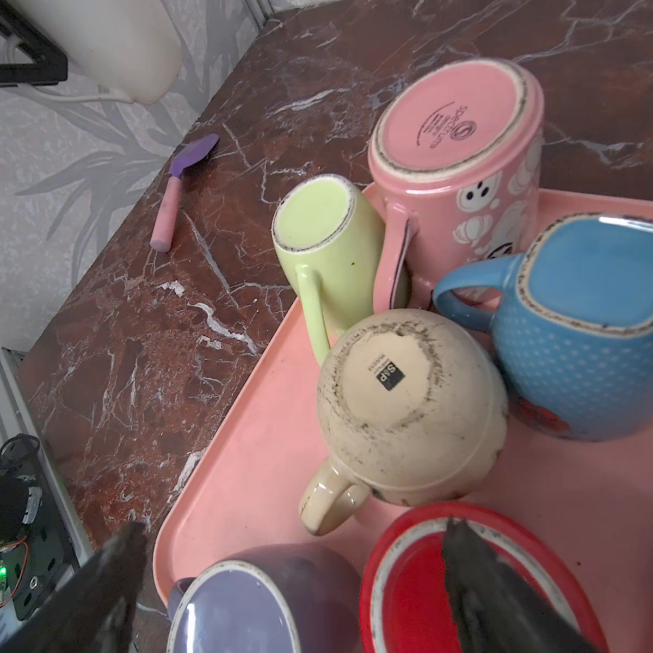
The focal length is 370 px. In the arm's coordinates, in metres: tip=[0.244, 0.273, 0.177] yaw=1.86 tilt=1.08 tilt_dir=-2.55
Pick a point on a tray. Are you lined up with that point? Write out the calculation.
Tray: at (620, 501)
Where the gripper would land if lowered vertically: (378, 548)
Error right in the image ≈ 0.104 m
Error up in the image ≈ 0.019 m
Image right, in the arm's axes = (cos(yaw), sin(yaw)) = (cos(1.86), sin(1.86)) = (-0.285, 0.958)
Image up, in the arm's axes = (-sin(yaw), cos(yaw)) = (-0.958, -0.285)
Move = error right * image right + error up * image up = 0.104 * (-0.285, 0.958) + 0.019 * (-0.958, -0.285) = (-0.048, 0.094) m
New position = tip + move = (0.244, 0.273) + (-0.048, 0.094) = (0.196, 0.367) m
Distance to move = sqrt((-0.048)^2 + 0.094^2) = 0.106 m
Lined up (within 0.02 m)? 0.106 >= 0.02, so no
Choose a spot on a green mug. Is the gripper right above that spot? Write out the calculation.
Green mug: at (326, 227)
Where the gripper would land if lowered vertically: (378, 548)
Error right in the image ≈ -0.004 m
Error up in the image ≈ 0.157 m
Image right, in the arm's axes = (cos(yaw), sin(yaw)) = (cos(1.86), sin(1.86)) = (-0.285, 0.958)
Image up, in the arm's axes = (-sin(yaw), cos(yaw)) = (-0.958, -0.285)
Move = error right * image right + error up * image up = -0.004 * (-0.285, 0.958) + 0.157 * (-0.958, -0.285) = (-0.149, -0.049) m
New position = tip + move = (0.244, 0.273) + (-0.149, -0.049) = (0.095, 0.224) m
Distance to move = sqrt((-0.149)^2 + (-0.049)^2) = 0.157 m
Lined up (within 0.02 m)? 0.157 >= 0.02, so no
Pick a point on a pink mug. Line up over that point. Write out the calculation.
Pink mug: at (457, 137)
Where the gripper would land if lowered vertically: (378, 548)
Error right in the image ≈ 0.074 m
Error up in the image ≈ 0.169 m
Image right, in the arm's axes = (cos(yaw), sin(yaw)) = (cos(1.86), sin(1.86)) = (-0.285, 0.958)
Image up, in the arm's axes = (-sin(yaw), cos(yaw)) = (-0.958, -0.285)
Move = error right * image right + error up * image up = 0.074 * (-0.285, 0.958) + 0.169 * (-0.958, -0.285) = (-0.183, 0.023) m
New position = tip + move = (0.244, 0.273) + (-0.183, 0.023) = (0.061, 0.296) m
Distance to move = sqrt((-0.183)^2 + 0.023^2) = 0.184 m
Lined up to begin with (within 0.02 m)? 0.184 >= 0.02, so no
